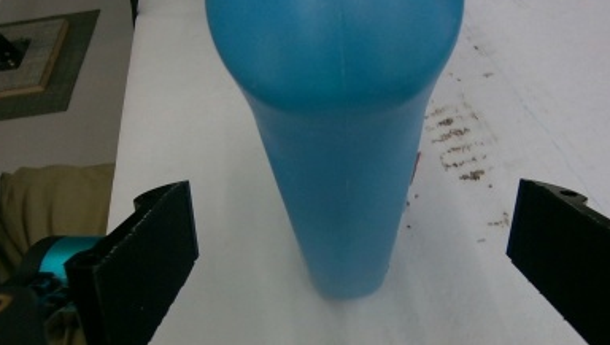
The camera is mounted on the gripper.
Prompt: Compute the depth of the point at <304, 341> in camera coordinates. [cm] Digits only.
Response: 17.8

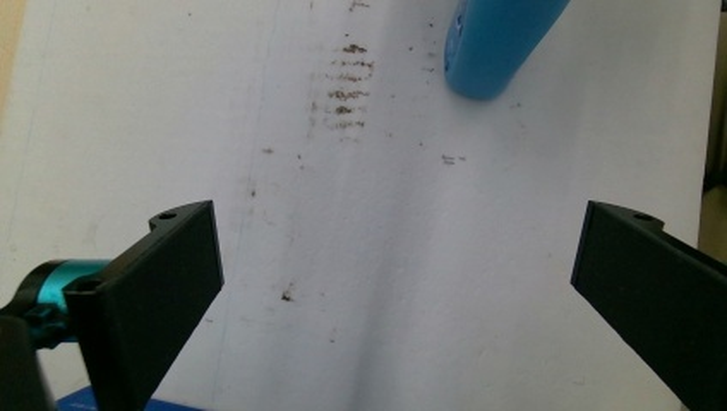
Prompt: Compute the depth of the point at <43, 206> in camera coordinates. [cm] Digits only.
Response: 27.7

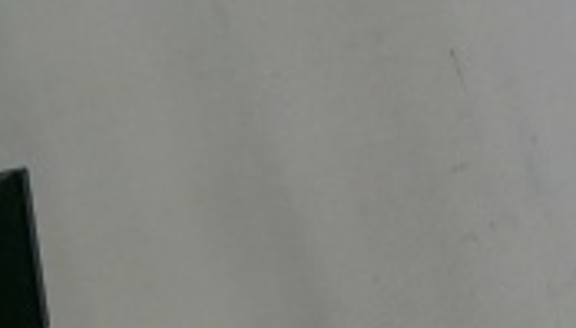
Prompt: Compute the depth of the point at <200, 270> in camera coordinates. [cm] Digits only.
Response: 26.5

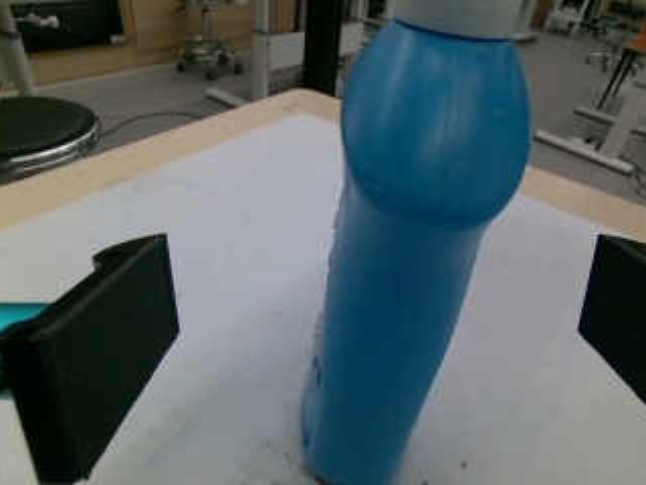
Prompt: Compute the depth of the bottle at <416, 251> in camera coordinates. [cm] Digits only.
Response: 10.7

